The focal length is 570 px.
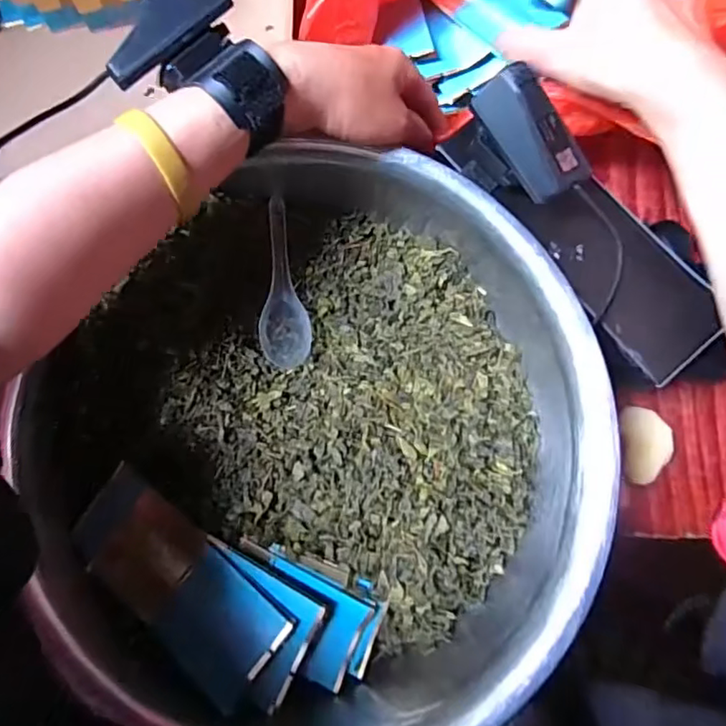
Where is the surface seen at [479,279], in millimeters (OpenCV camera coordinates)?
(74, -59, 386)

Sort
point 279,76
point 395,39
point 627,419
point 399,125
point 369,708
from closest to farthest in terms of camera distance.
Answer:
point 279,76, point 399,125, point 369,708, point 395,39, point 627,419

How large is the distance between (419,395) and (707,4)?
0.923 ft

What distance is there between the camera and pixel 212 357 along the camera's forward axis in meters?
0.347

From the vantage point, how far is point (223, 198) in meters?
0.346

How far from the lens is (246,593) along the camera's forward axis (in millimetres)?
326

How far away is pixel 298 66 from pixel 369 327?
6.84 inches

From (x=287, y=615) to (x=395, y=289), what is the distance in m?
0.203

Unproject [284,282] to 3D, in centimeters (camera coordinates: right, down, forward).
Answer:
(-5.6, -5.7, 37.9)

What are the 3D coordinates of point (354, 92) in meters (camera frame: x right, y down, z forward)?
(-0.006, -0.143, 0.281)

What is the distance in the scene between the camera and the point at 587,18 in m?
0.319

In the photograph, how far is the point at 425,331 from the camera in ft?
1.234

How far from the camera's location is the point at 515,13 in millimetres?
377

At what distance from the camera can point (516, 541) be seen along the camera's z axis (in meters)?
0.366

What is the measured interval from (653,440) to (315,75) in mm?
331

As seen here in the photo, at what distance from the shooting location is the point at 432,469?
34.0cm

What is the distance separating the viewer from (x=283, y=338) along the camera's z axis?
380mm

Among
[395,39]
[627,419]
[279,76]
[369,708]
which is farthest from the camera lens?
[627,419]

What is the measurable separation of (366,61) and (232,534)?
27.4 centimetres

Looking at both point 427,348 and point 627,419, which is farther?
point 627,419

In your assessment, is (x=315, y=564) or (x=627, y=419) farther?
(x=627, y=419)

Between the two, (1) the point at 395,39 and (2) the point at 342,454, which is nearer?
(2) the point at 342,454

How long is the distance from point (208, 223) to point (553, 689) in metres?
0.306
